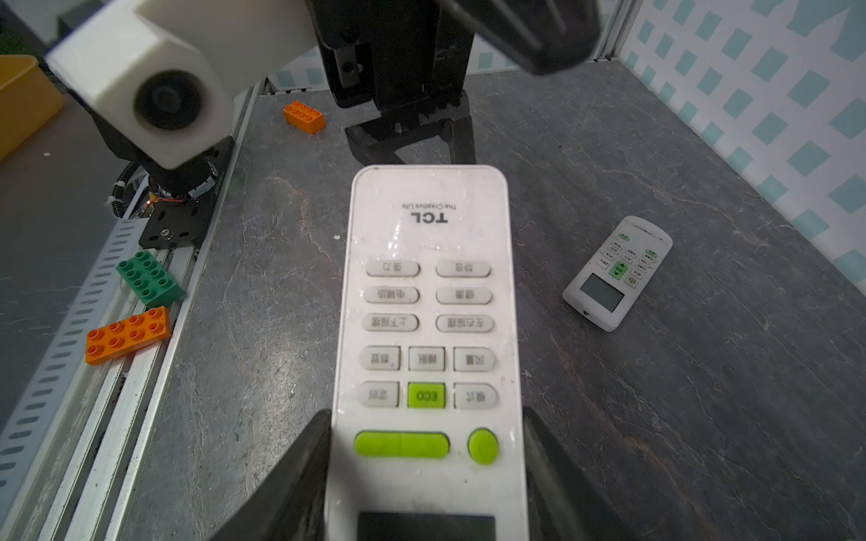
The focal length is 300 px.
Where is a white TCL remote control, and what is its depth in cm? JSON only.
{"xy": [425, 468], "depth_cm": 8.3}
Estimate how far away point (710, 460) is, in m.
0.241
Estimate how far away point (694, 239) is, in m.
0.360
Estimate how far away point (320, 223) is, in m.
0.386
